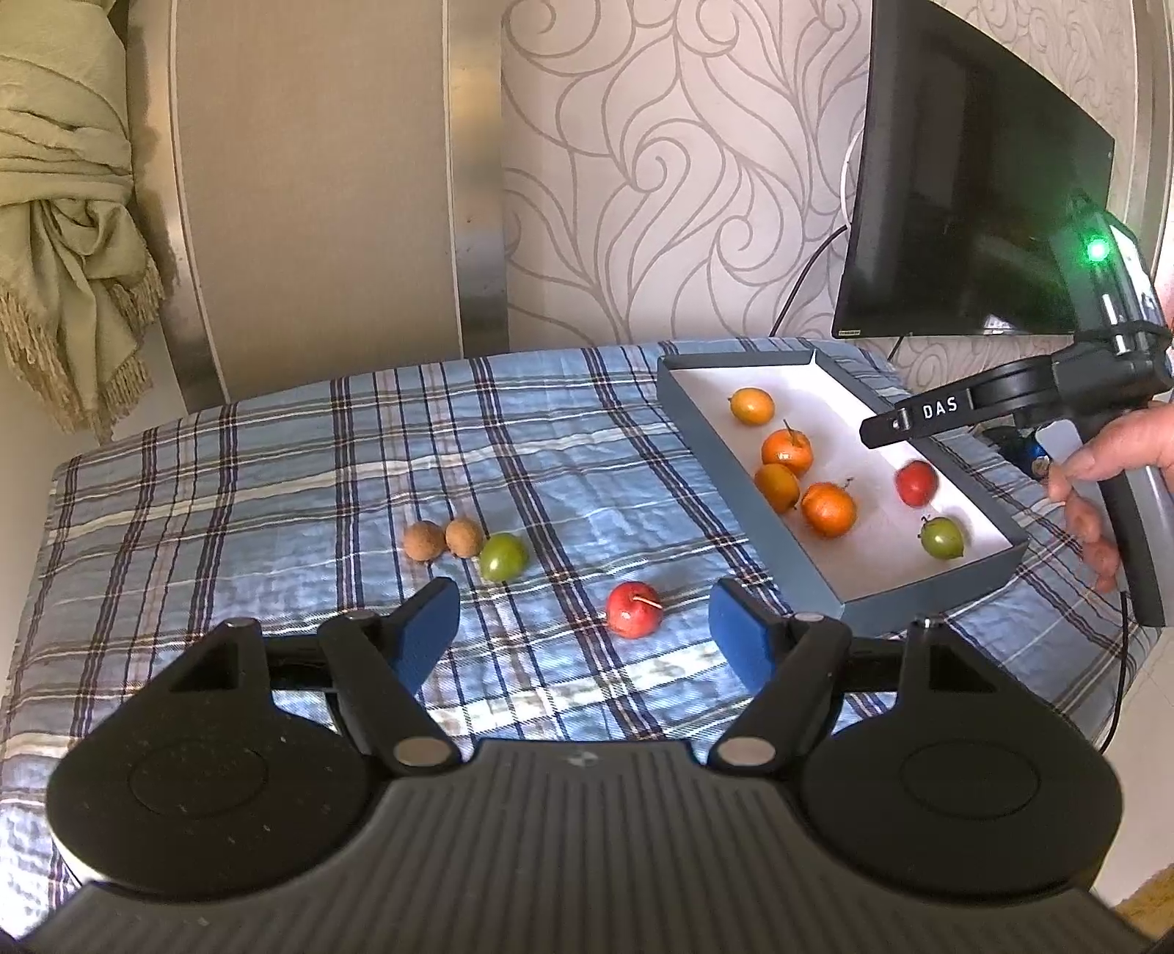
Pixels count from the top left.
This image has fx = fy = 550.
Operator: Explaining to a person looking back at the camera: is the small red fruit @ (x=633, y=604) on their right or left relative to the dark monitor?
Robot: right
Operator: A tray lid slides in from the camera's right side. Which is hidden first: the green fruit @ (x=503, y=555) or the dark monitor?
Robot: the dark monitor
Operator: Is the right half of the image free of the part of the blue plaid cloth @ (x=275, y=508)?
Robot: yes
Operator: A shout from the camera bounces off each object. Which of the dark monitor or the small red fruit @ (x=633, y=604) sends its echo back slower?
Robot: the dark monitor
